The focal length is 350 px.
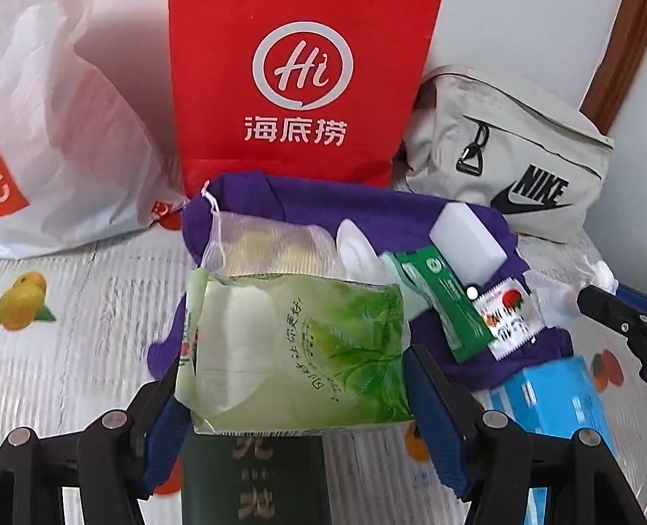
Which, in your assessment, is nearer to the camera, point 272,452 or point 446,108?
point 272,452

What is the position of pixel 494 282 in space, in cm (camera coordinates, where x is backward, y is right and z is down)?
(-35.1, 18.6, 2.2)

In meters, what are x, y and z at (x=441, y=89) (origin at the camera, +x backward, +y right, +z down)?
(-0.355, 0.139, -0.199)

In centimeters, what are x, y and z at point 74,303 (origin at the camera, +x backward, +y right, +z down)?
(-25.2, -21.8, 3.7)

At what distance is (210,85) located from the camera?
0.868 ft

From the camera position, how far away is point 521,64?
43.3 centimetres

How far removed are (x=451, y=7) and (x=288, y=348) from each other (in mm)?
471

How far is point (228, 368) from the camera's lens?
0.302 ft

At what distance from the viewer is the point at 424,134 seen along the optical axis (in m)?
0.386

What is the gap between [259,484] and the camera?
15.4 centimetres

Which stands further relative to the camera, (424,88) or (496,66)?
(496,66)

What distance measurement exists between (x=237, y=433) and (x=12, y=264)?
0.337m

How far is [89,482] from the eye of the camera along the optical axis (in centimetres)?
4.8

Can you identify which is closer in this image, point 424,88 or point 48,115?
point 48,115

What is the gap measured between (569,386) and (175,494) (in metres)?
0.310

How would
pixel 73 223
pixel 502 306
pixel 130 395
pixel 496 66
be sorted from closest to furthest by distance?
pixel 130 395 < pixel 73 223 < pixel 502 306 < pixel 496 66

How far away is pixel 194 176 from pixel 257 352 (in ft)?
0.951

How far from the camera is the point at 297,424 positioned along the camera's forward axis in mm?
96

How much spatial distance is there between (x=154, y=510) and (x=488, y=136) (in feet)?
1.557

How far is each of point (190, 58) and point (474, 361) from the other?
0.361 m

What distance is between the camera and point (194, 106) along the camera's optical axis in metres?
0.278

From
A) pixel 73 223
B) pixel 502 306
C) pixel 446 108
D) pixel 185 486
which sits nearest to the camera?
pixel 185 486

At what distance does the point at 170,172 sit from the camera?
0.348 metres
